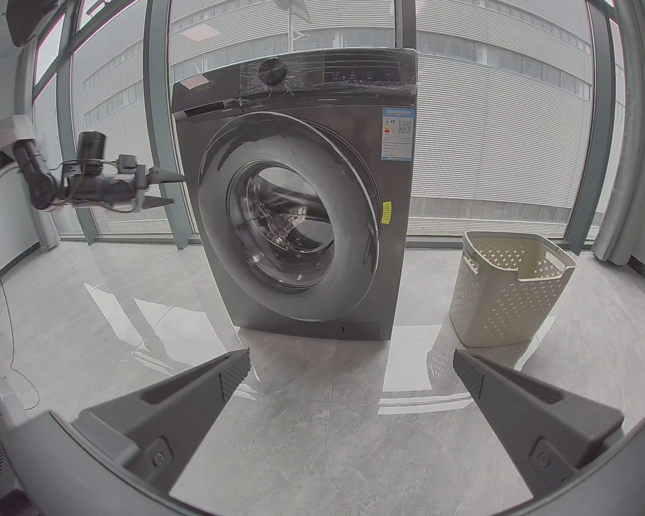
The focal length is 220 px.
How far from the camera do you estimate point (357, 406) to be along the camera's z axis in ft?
1.819

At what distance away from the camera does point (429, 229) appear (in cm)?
127.0

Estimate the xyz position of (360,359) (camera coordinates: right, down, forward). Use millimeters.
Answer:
(121, 337, 689)

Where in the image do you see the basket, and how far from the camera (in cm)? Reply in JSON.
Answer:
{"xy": [507, 290], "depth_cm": 49.4}

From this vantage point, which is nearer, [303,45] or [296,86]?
[296,86]

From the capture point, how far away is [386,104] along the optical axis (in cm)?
36.2

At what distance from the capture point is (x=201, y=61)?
932mm

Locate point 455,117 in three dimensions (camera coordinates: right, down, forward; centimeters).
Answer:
(68.3, -73.0, 87.3)

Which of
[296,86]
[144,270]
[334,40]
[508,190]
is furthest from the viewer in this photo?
[144,270]

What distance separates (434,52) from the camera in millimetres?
708

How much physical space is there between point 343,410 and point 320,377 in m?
0.129

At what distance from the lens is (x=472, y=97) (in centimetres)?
79.3

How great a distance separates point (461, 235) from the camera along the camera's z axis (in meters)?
1.247

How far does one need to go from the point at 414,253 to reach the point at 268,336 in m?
0.909

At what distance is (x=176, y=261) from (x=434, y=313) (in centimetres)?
151.4

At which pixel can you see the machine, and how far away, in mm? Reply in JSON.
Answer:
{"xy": [294, 196], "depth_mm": 526}

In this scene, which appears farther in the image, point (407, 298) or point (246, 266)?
point (407, 298)

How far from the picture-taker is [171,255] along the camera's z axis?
1.404m

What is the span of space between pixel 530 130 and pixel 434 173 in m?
0.676
